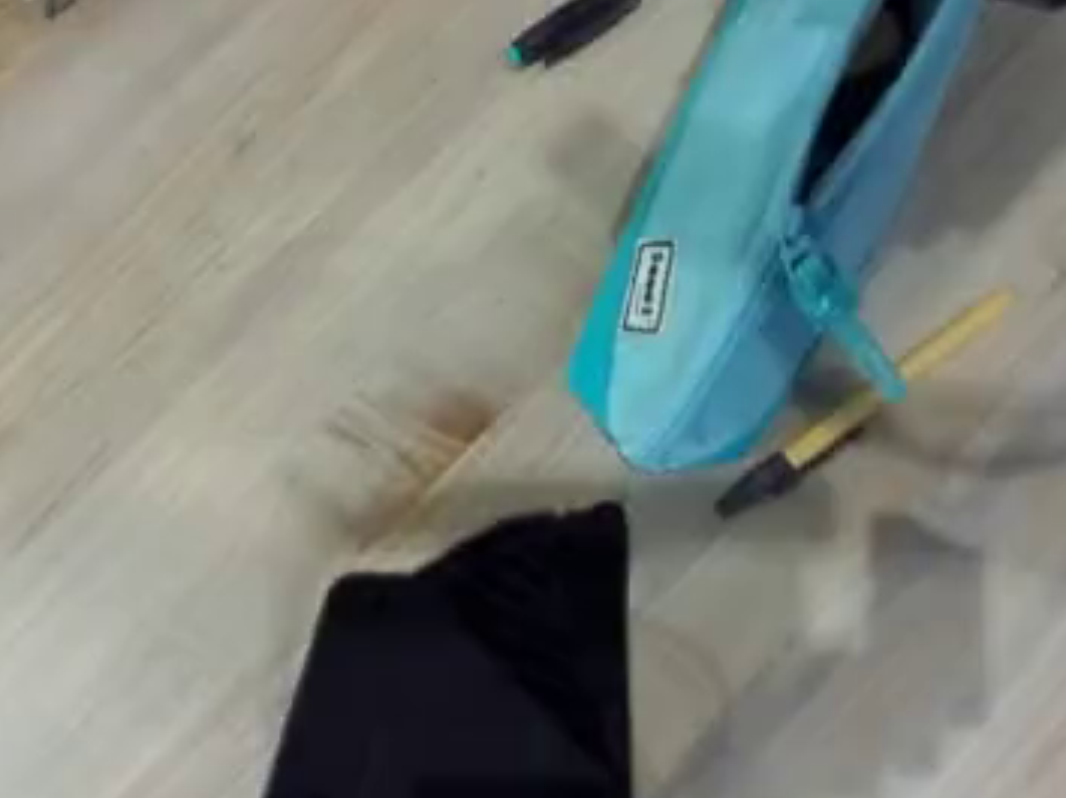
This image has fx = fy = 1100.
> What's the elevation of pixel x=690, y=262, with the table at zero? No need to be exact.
Roughly 78 mm.
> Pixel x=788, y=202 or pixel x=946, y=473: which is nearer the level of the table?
Pixel x=946, y=473.
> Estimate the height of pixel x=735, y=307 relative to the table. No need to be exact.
Roughly 97 mm.
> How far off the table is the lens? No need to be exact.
Roughly 417 mm.
